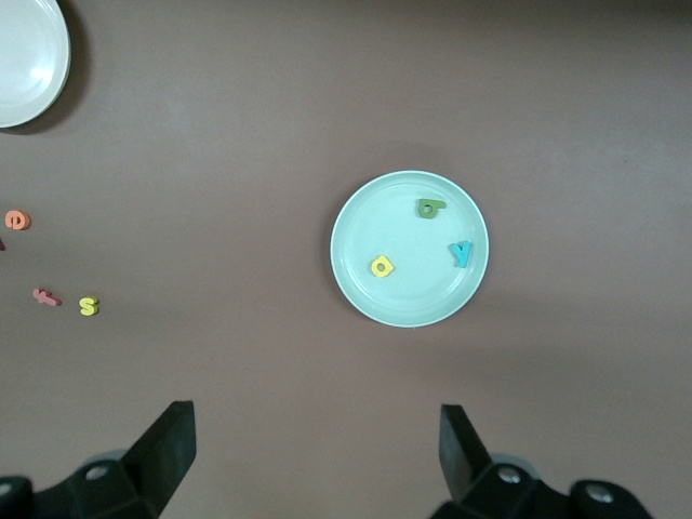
Query: how far left-right is the mint-green plate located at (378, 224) relative to the hand
Result: It comes to 5.3 cm to the right.
Query: Need depth of the mint-green plate from the camera.
Result: Looks like 53.9 cm.
